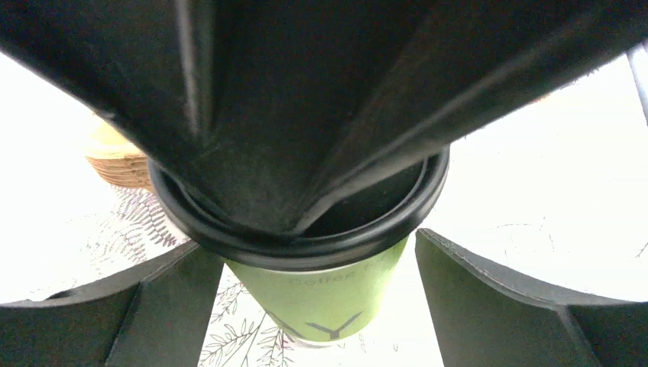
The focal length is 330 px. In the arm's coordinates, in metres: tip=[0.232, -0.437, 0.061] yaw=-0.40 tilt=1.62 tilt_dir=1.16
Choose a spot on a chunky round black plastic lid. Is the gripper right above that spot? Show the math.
Chunky round black plastic lid: at (374, 218)
Where the gripper would land: (328, 281)
Error right in the image ≈ 0.018 m
Error up in the image ≈ -0.040 m, after correcting for the viewing angle (in raw pixels, the point is above the landing spot)
Image right, in the arm's axes = (cos(yaw), sin(yaw)) = (cos(-0.40), sin(-0.40)) = (0.921, -0.389)
Image up, in the arm's axes = (-sin(yaw), cos(yaw)) = (0.389, 0.921)
Move = error right × image right + error up × image up = 0.018 × (0.921, -0.389) + (-0.040) × (0.389, 0.921) = (0.001, -0.044) m
New position = tip + move = (0.232, -0.437) + (0.001, -0.044) = (0.233, -0.481) m
Distance to move = √(0.001² + (-0.044)²) = 0.044 m
Lined up (within 0.02 m)? 0.044 ≥ 0.02, so no
